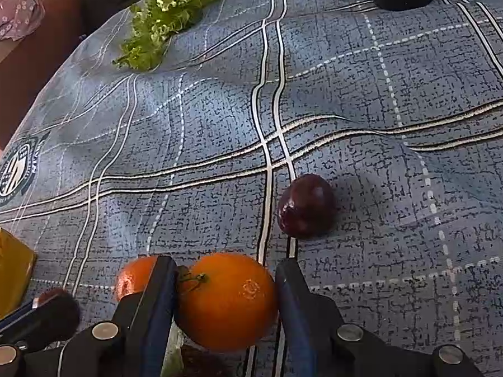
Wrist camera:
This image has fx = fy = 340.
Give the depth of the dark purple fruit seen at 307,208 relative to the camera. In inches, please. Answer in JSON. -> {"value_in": 5.5}
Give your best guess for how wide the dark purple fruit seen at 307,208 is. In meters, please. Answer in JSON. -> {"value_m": 0.025}
